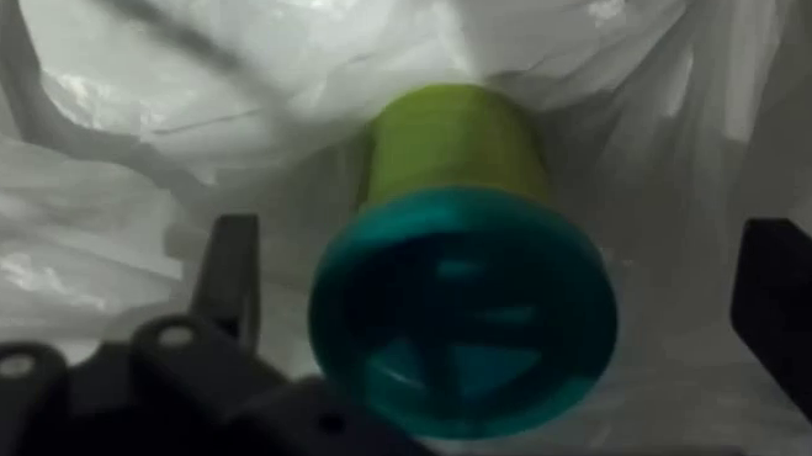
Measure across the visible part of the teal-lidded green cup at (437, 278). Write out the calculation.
Physical size: about 4.6 cm
Edge pixels: (312, 347), (558, 213)
Apparent size = sqrt((558 - 312)^2 + (347 - 213)^2) = 280 px
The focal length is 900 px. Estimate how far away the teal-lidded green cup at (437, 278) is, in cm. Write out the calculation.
Distance = focal length * physical size / apparent size = 900 * 4.6 / 280 = 14.8 cm
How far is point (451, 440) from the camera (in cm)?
15.1
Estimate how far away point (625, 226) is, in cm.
18.6
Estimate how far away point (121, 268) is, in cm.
16.7
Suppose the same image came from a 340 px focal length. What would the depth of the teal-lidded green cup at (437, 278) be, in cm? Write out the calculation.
Distance = focal length * physical size / apparent size = 340 * 4.6 / 280 = 5.6 cm
